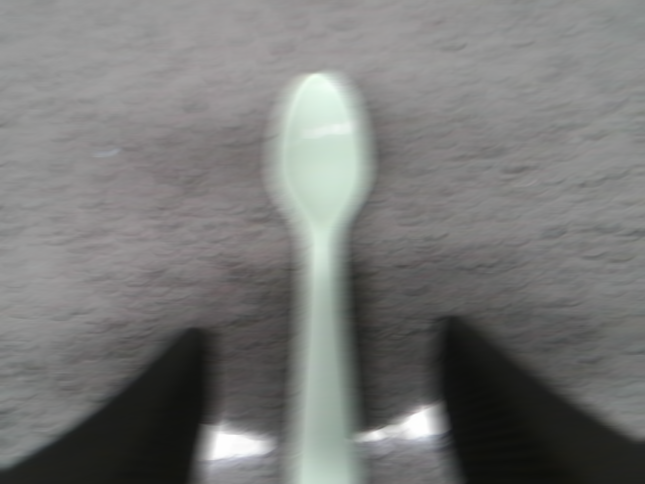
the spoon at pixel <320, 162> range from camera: 19.8 centimeters
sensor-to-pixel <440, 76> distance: 21.8 centimeters
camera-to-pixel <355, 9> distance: 21.9 centimeters
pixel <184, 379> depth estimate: 9.6 centimeters
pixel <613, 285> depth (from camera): 21.0 centimeters
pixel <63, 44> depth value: 21.5 centimeters
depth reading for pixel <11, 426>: 19.8 centimeters
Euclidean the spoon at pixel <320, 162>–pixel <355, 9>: 6.8 centimeters
